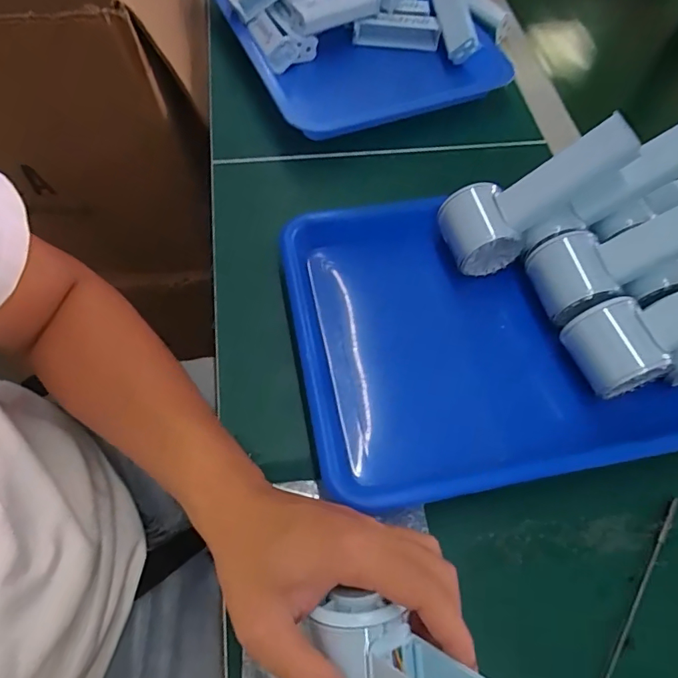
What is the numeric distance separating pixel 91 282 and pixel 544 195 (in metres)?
0.350

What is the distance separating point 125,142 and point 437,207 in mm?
333

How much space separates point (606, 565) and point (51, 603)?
350 mm

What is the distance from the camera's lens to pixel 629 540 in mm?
330

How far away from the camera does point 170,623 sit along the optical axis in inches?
16.85

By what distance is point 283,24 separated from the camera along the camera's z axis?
1.822 ft

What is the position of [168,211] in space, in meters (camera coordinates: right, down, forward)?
(-0.198, -0.147, 0.574)

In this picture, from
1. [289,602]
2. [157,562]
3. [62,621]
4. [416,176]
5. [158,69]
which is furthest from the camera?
[416,176]

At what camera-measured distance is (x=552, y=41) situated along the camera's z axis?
3.490ft

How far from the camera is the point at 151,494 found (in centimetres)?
46.7

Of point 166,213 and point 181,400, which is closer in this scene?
point 181,400

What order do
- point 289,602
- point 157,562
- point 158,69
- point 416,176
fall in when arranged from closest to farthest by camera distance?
point 289,602 → point 157,562 → point 158,69 → point 416,176

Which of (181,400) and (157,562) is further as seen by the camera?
(157,562)

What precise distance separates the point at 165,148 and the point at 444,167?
0.980 feet

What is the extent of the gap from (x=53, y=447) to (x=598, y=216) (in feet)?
1.522

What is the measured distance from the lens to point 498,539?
0.329m

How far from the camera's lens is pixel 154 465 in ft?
0.994

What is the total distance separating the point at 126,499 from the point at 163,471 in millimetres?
140

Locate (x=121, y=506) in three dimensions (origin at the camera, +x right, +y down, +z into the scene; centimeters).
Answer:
(-17.5, 13.4, 39.7)

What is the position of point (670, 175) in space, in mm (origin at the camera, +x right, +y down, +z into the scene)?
(253, -125, 378)

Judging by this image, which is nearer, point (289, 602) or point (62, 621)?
point (289, 602)

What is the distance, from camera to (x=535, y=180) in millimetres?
389

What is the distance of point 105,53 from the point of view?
0.439 m
